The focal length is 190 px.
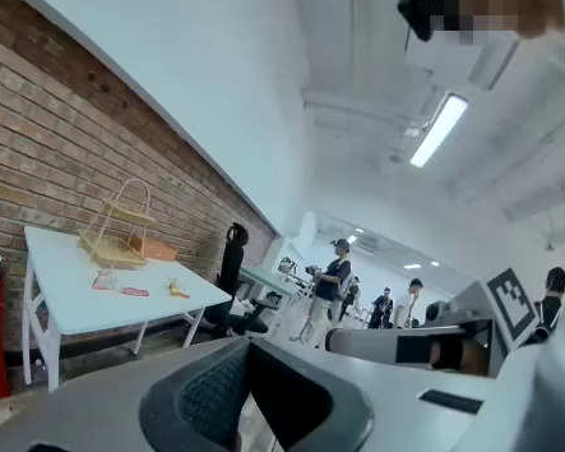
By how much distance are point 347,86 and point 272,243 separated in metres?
2.58

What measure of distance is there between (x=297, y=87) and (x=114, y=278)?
2.26 metres

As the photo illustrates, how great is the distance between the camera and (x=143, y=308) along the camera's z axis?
415 mm

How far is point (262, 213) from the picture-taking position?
2190 mm

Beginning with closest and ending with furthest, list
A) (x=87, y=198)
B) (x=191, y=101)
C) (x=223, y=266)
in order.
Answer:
1. (x=87, y=198)
2. (x=191, y=101)
3. (x=223, y=266)

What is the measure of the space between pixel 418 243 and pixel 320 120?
2.44 metres

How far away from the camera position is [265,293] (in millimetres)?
3680

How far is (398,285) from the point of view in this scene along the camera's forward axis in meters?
4.91

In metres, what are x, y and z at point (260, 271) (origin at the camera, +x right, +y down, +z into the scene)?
(-0.287, 0.620, 2.570)

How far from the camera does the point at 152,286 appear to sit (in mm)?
567

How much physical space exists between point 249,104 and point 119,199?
1.05 meters

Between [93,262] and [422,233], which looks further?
[422,233]

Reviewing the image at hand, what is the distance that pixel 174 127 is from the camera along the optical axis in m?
0.83

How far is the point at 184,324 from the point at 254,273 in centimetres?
96.3

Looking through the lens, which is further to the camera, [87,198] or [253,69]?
[253,69]

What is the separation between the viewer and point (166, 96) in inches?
26.00

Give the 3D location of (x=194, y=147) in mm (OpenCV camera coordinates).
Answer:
(-498, -474, 1018)

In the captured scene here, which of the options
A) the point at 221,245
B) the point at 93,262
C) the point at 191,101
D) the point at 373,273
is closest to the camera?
the point at 93,262

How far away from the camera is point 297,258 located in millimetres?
4947

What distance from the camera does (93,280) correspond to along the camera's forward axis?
14.93 inches

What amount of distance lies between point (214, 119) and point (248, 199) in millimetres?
896

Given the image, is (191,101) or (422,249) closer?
(191,101)

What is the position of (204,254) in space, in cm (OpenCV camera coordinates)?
(-68.5, 25.1, 159.2)
